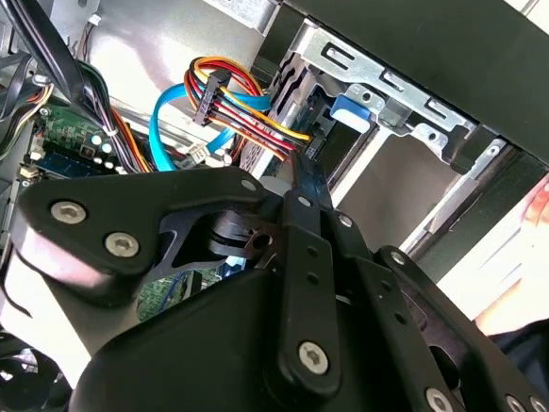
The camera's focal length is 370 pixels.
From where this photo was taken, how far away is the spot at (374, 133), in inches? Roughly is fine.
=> 6 inches
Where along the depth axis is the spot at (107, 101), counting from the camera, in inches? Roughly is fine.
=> 9 inches
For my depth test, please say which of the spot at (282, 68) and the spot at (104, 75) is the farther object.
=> the spot at (104, 75)
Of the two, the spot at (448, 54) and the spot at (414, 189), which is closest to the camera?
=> the spot at (448, 54)
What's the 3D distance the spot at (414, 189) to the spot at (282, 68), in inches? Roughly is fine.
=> 4 inches
